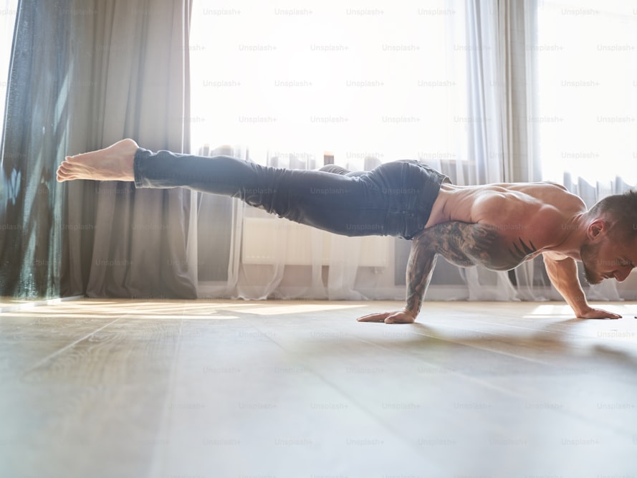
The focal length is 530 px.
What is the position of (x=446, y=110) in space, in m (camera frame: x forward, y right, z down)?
(3.77, 0.91, -0.92)

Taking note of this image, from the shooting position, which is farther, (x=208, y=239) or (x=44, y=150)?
(x=208, y=239)

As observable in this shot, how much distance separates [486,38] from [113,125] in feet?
8.79

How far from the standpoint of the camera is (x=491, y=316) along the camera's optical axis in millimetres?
2155

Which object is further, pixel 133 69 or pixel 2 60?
pixel 133 69

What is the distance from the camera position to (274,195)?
65.1 inches

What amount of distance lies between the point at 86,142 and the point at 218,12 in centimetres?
123

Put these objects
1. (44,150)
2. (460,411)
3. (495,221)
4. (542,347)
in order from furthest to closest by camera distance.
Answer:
(44,150)
(495,221)
(542,347)
(460,411)

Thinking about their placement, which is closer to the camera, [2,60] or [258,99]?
[2,60]

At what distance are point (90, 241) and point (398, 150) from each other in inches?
83.1

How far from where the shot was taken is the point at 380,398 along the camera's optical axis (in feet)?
2.15

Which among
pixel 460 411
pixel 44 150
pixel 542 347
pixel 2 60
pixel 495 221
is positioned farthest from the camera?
pixel 44 150

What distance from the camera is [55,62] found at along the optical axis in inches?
112

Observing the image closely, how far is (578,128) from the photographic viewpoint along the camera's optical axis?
3.92 m

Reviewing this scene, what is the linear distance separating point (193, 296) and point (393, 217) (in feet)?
6.12

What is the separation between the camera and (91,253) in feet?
11.0

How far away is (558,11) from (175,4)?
2.82m

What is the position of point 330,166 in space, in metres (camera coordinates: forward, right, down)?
(2.01, 0.05, -0.27)

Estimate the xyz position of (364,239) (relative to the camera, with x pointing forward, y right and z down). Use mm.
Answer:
(3508, 305, 5)

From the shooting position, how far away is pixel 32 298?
8.17 feet

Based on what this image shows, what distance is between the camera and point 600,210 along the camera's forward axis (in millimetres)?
1490

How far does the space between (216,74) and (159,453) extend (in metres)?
3.39

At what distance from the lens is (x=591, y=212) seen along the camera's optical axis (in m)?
1.53
